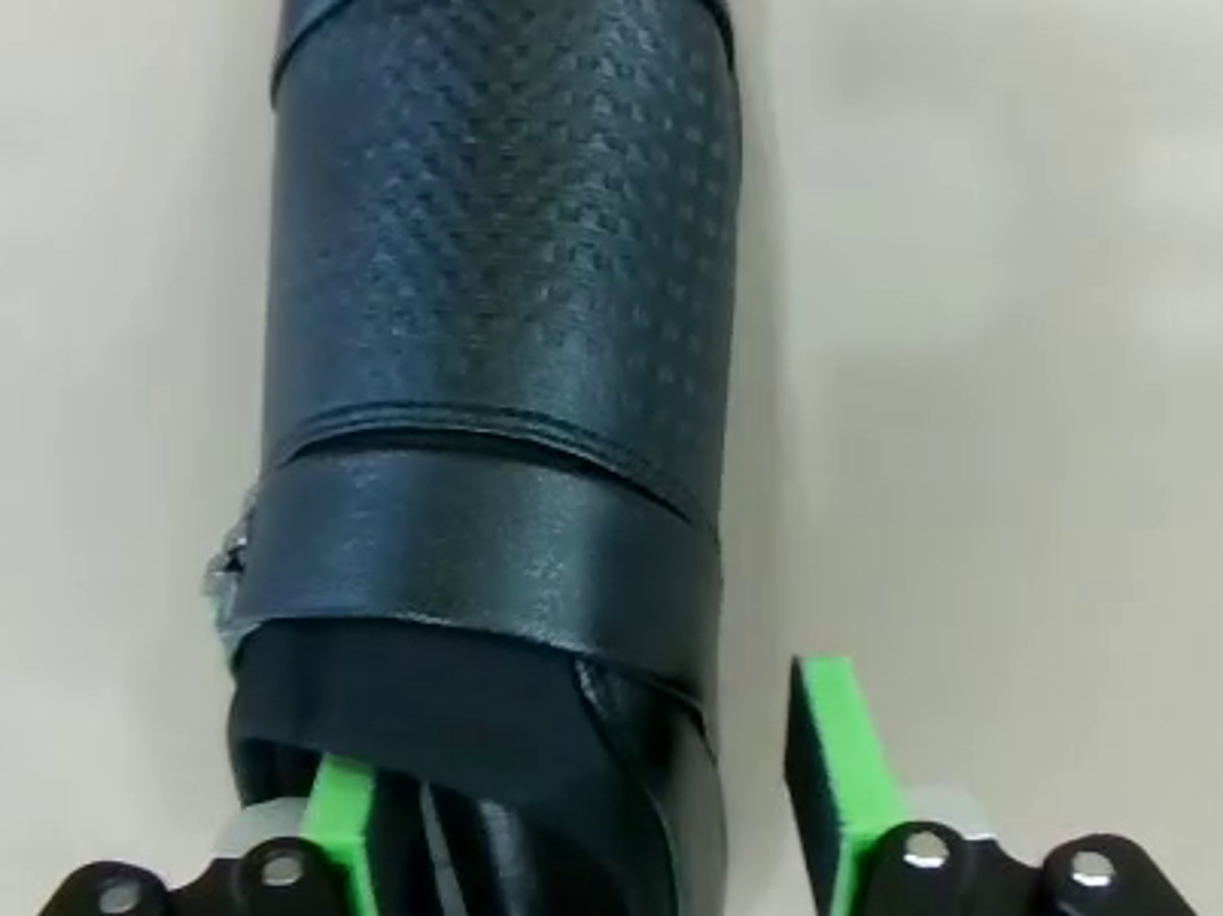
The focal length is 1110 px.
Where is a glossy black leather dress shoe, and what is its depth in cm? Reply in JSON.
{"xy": [476, 597], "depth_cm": 12.7}
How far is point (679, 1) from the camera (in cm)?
16.2
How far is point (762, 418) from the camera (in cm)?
21.1
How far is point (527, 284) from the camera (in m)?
0.147
